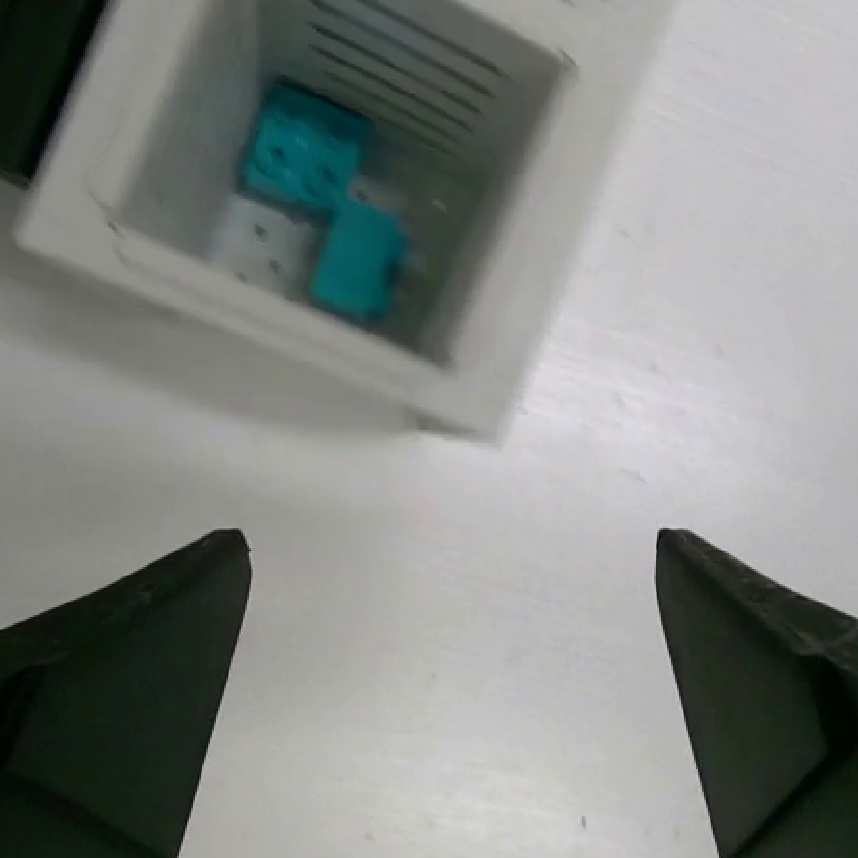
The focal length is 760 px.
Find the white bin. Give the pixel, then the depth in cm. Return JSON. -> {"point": [297, 348], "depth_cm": 16.0}
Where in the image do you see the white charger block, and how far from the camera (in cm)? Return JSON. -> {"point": null, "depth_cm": null}
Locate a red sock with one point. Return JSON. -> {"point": null}
